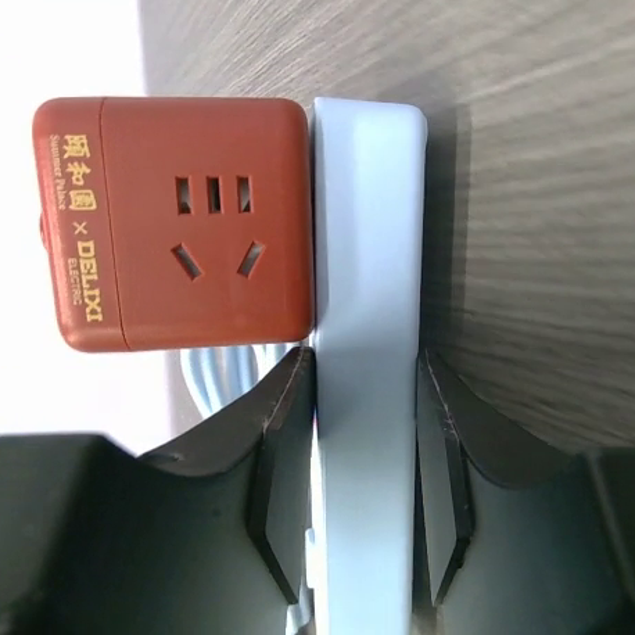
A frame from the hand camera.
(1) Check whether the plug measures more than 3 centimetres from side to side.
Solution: Yes.
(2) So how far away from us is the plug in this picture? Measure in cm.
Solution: 11.8 centimetres.
